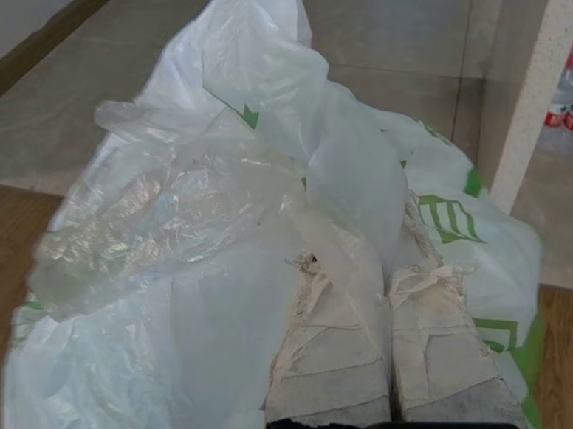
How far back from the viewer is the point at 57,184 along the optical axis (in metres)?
1.135

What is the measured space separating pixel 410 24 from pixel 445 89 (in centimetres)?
36.3

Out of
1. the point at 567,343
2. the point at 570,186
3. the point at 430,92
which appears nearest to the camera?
the point at 567,343

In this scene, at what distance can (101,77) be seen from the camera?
1.423 meters

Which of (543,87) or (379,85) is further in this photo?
(379,85)

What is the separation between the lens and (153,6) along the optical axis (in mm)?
1704

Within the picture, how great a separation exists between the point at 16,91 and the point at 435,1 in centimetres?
131.9

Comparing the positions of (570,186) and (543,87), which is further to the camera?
(570,186)

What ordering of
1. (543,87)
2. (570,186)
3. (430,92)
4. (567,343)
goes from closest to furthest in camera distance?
(543,87)
(567,343)
(570,186)
(430,92)

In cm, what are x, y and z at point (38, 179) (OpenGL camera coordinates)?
(-57.5, 8.0, -115.6)

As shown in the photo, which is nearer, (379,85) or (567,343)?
(567,343)

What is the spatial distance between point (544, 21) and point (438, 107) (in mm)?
698

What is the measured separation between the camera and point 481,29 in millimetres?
1426

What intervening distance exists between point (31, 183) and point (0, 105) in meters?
0.382

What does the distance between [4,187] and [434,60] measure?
1153 millimetres

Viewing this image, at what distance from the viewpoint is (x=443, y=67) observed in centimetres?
130.6

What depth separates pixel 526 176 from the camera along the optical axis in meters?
0.995

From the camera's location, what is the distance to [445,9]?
1.527 metres

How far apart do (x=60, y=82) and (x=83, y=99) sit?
12.9 cm

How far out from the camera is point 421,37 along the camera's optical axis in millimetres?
1422

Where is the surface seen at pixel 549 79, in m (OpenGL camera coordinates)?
(0.315, 0.163, -0.550)

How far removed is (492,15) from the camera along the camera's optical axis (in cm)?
147.8

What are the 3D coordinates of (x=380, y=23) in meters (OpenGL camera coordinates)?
(0.298, 0.603, -1.498)
